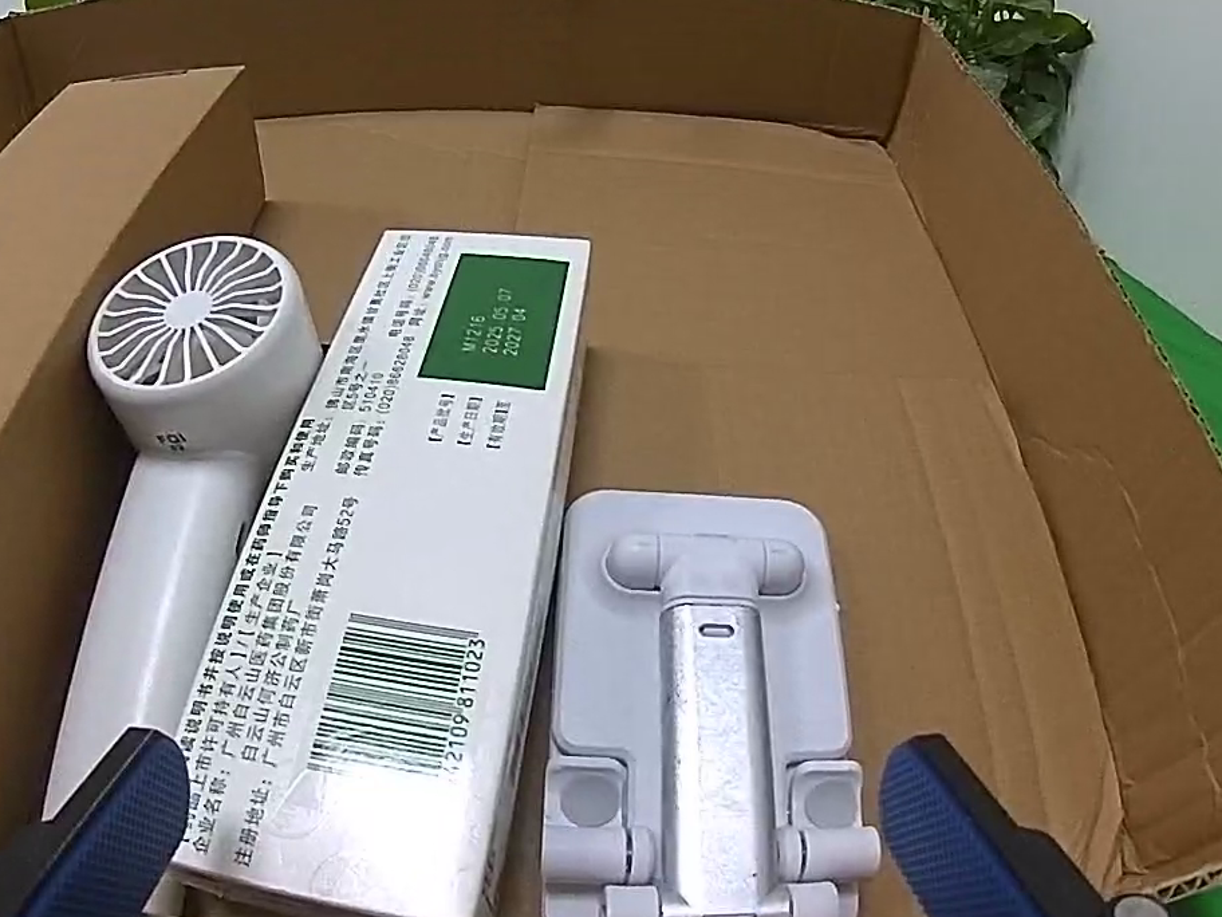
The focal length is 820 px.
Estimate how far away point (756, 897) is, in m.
0.12
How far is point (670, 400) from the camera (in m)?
0.23
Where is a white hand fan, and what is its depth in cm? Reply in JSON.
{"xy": [184, 452], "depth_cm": 17.2}
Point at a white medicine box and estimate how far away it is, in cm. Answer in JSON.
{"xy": [418, 559], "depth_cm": 15.4}
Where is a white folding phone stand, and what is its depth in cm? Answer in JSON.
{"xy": [700, 720], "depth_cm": 14.6}
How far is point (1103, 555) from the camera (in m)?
0.17
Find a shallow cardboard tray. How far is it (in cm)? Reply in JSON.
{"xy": [1128, 506], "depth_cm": 16.6}
